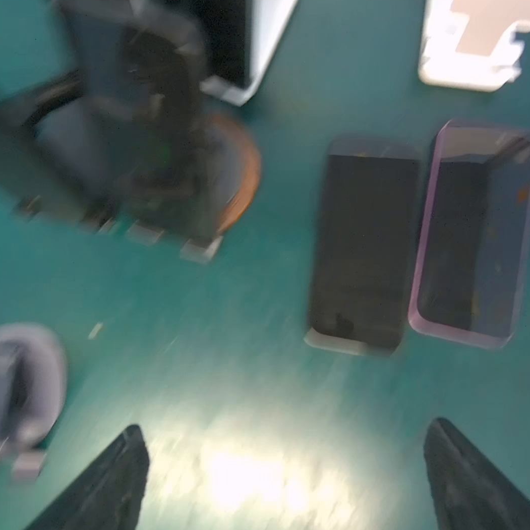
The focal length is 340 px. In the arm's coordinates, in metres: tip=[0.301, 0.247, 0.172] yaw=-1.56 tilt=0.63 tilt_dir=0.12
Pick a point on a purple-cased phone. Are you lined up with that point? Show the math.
Purple-cased phone: at (483, 179)
Spot straight below the gripper: (293, 357)
Offset right in the picture ≈ 0.146 m
Offset up in the picture ≈ 0.123 m
Picture right, in the arm's axes = (cos(yaw), sin(yaw)) = (cos(-1.56), sin(-1.56)) = (0.011, -1.000)
Picture up, in the arm's axes = (-sin(yaw), cos(yaw)) = (1.000, 0.011)
Move = offset right × picture right + offset up × picture up = 0.146 × (0.011, -1.000) + 0.123 × (1.000, 0.011) = (0.125, -0.145) m
New position = tip + move = (0.301, 0.247) + (0.125, -0.145) = (0.426, 0.102) m
Length of the move = √(0.125² + (-0.145)²) = 0.191 m
Lined up (within 0.02 m)? 0.191 ≥ 0.02, so no
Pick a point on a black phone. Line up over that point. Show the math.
Black phone: at (369, 194)
Spot straight below the gripper: (293, 357)
Offset right in the picture ≈ 0.060 m
Offset up in the picture ≈ 0.114 m
Picture right, in the arm's axes = (cos(yaw), sin(yaw)) = (cos(-1.56), sin(-1.56)) = (0.011, -1.000)
Picture up, in the arm's axes = (-sin(yaw), cos(yaw)) = (1.000, 0.011)
Move = offset right × picture right + offset up × picture up = 0.060 × (0.011, -1.000) + 0.114 × (1.000, 0.011) = (0.115, -0.059) m
New position = tip + move = (0.301, 0.247) + (0.115, -0.059) = (0.416, 0.188) m
Length of the move = √(0.115² + (-0.059)²) = 0.129 m
Lined up before moving (within 0.02 m)? 0.129 ≥ 0.02, so no
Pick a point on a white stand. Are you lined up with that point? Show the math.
White stand: at (483, 5)
Spot straight below the gripper: (293, 357)
Offset right in the picture ≈ 0.130 m
Offset up in the picture ≈ 0.218 m
Picture right, in the arm's axes = (cos(yaw), sin(yaw)) = (cos(-1.56), sin(-1.56)) = (0.011, -1.000)
Picture up, in the arm's axes = (-sin(yaw), cos(yaw)) = (1.000, 0.011)
Move = offset right × picture right + offset up × picture up = 0.130 × (0.011, -1.000) + 0.218 × (1.000, 0.011) = (0.219, -0.128) m
New position = tip + move = (0.301, 0.247) + (0.219, -0.128) = (0.520, 0.119) m
Length of the move = √(0.219² + (-0.128)²) = 0.254 m
Lined up (within 0.02 m)? 0.254 ≥ 0.02, so no
